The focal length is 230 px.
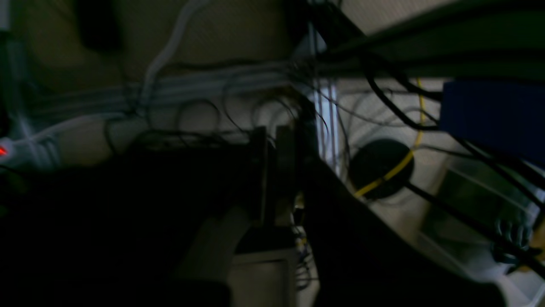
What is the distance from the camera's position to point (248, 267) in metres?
0.278

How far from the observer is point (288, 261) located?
27.9 centimetres

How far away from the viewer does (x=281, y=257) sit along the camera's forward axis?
276 mm

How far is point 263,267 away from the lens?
0.280 metres
